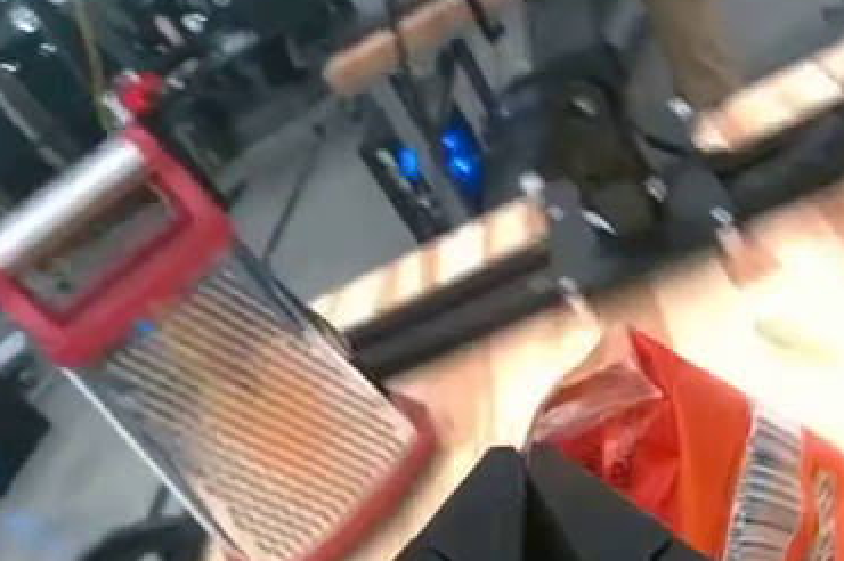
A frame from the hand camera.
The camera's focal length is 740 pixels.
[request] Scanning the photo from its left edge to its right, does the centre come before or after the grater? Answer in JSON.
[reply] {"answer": "after"}
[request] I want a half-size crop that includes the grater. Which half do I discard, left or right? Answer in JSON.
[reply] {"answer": "right"}
